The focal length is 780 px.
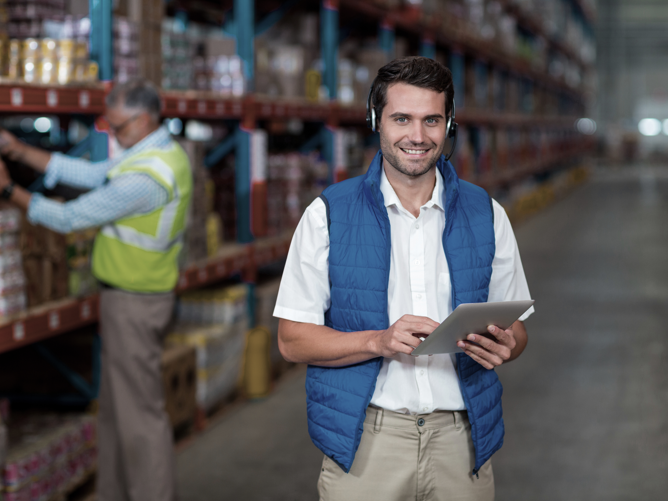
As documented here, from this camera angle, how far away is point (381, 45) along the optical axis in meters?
8.61

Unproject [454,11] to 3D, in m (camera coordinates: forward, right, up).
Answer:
(11.41, 1.76, 3.49)

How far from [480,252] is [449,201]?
168 millimetres

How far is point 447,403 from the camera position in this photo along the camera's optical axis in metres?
2.19

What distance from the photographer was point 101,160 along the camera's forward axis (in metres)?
4.12

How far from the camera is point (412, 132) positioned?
2.08 meters

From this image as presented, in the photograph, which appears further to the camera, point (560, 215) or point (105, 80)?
point (560, 215)

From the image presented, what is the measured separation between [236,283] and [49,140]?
85.3 inches

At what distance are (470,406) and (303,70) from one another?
5.08m

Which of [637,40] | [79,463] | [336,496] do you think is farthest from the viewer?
[637,40]

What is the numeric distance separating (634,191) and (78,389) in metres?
22.8

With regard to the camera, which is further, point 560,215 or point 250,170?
point 560,215

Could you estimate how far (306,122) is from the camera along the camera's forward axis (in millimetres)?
8279

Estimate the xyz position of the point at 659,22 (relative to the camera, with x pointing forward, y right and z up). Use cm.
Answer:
(3885, 1609, 1128)

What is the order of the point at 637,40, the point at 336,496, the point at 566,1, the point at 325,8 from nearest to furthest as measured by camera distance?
the point at 336,496 → the point at 325,8 → the point at 566,1 → the point at 637,40

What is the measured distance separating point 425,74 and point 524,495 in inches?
120

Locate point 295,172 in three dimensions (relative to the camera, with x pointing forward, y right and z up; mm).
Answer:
(6693, -334, 670)

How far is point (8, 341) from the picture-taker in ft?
11.1

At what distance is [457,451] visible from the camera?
87.3 inches

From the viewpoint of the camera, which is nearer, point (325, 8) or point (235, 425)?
point (235, 425)

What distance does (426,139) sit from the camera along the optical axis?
209cm

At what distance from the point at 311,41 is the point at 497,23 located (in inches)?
312

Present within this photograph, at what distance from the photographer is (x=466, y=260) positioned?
7.08 feet
